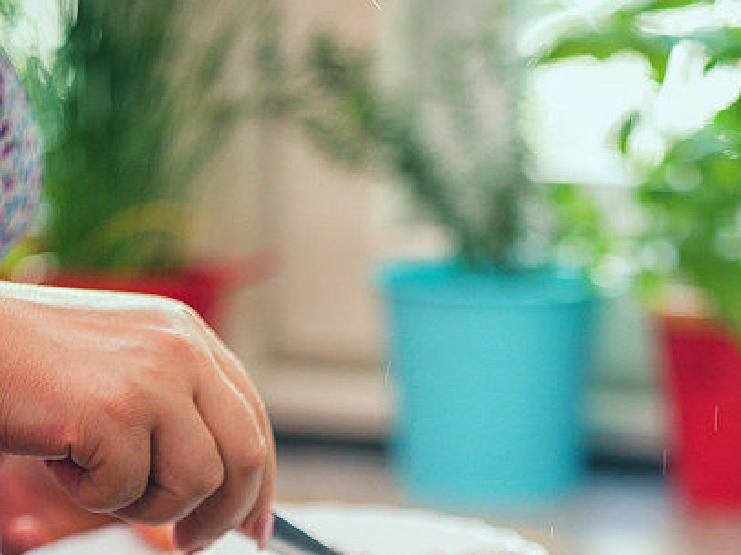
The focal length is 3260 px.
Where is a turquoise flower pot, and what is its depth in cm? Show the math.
Location: (488, 384)
Edge pixels: (477, 271), (502, 512)
Size in the image = √((502 - 477)² + (512 - 271)²) = 242 px
Real size ≈ 15.1 cm
Distance from the camera = focal length · real size / size in the image = 3260 · 15.1 / 242 = 203.4 cm
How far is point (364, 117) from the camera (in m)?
2.003
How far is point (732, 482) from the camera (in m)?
2.055
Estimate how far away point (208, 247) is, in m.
2.229
